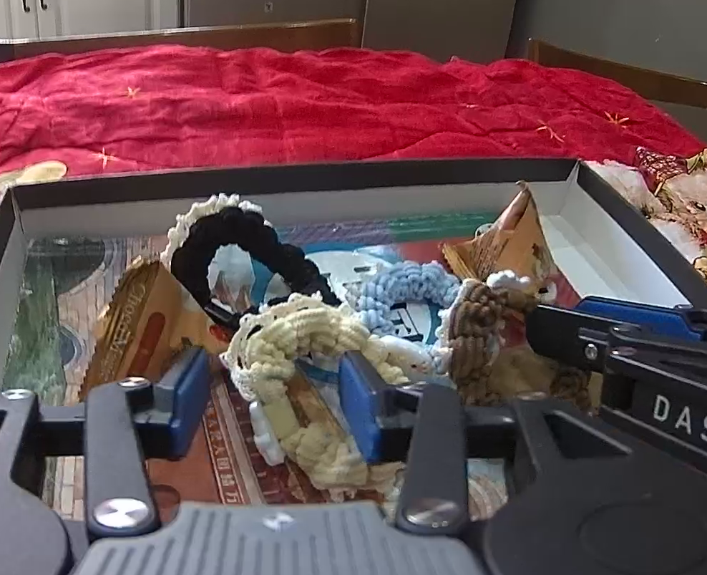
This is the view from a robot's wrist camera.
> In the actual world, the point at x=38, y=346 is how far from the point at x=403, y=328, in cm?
That's roughly 15.0 cm.
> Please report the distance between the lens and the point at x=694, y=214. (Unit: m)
Estimated at 0.359 m.
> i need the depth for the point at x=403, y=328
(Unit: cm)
It's roughly 22.6 cm from the lens.
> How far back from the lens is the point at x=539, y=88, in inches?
I'd say 20.2 in.
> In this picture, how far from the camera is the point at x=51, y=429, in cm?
8.5 cm, roughly.
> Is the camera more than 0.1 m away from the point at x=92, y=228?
yes
